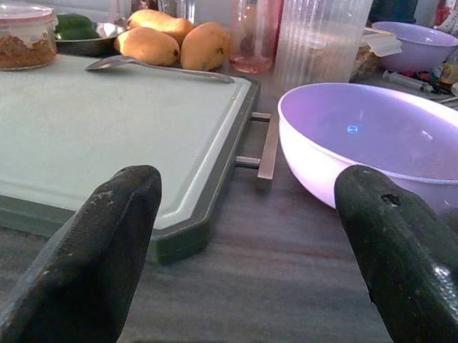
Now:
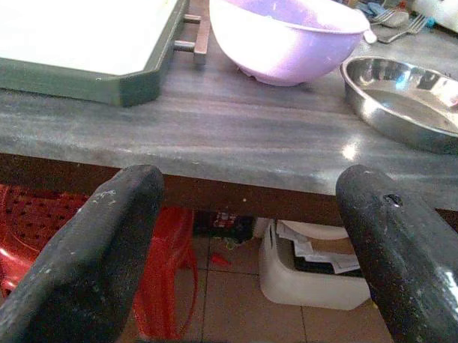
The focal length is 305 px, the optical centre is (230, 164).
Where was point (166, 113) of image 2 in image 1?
[213, 277]
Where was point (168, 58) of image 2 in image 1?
[226, 184]
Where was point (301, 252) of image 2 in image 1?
out of view
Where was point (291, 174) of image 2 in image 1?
out of view
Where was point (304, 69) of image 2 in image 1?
hidden
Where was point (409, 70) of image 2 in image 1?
out of view
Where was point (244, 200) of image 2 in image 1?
out of view
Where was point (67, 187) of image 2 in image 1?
out of view
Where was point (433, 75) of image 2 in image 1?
out of view
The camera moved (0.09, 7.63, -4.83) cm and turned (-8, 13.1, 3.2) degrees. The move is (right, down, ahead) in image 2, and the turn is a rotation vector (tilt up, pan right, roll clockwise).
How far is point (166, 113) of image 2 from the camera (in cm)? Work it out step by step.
Same point in image 1: (213, 277)
Lens distortion: small
Without the rotation = (213, 277) rotated by (8, -13.1, -3.2) degrees = (148, 236)
Shift in y = 236 − 113 = 123 px
Pixels from centre = 236 − 164 = 72 px
Depth = (focal length × move down − pixels from centre × move ahead) ÷ shift = (305 × 7.63 − 72 × (-4.83)) ÷ 123 = (2327.15 − (-347.76)) ÷ 123 = 2674.91 ÷ 123 = 21.7 cm
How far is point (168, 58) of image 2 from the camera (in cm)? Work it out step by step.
Same point in image 1: (226, 184)
Lens distortion: small
Without the rotation = (226, 184) rotated by (8, -13.1, -3.2) degrees = (155, 143)
Shift in y = 143 − 58 = 85 px
Pixels from centre = 143 − 164 = -21 px
Depth = (focal length × move down − pixels from centre × move ahead) ÷ shift = (305 × 7.63 − (-21) × (-4.83)) ÷ 85 = (2327.15 − 101.43) ÷ 85 = 2225.72 ÷ 85 = 26.2 cm
